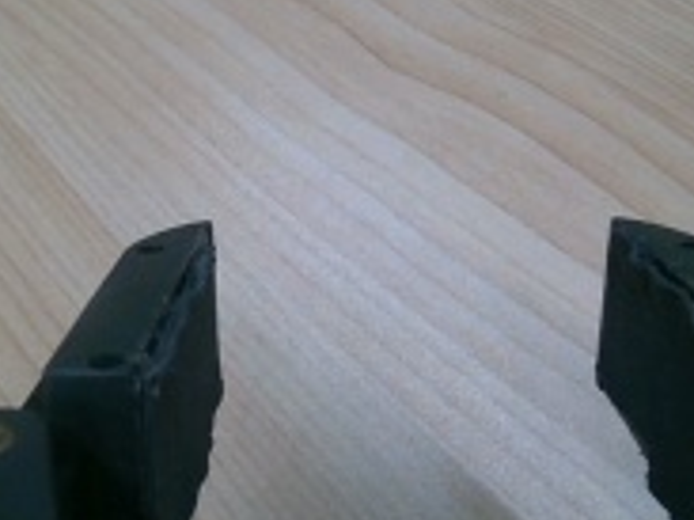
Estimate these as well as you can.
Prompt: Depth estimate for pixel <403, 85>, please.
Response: 17.5 centimetres

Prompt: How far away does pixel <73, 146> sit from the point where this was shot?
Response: 15.9 centimetres

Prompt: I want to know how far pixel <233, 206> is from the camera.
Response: 15.4 centimetres

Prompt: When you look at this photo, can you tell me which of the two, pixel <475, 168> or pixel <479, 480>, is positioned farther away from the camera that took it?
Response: pixel <475, 168>

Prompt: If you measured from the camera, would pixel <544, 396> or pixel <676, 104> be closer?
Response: pixel <544, 396>

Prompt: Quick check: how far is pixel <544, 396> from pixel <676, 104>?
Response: 7.9 centimetres

